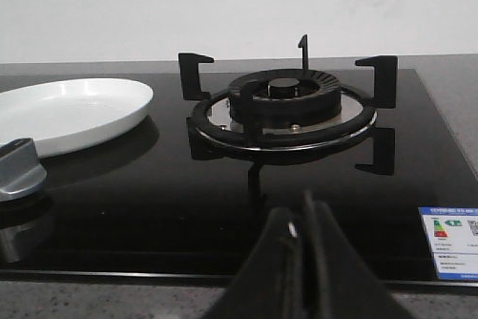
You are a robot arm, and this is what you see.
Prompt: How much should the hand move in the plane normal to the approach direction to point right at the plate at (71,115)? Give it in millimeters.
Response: You'd move 230mm to the left and 99mm down.

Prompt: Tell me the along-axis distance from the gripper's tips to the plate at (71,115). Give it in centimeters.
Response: 34.9cm or so.

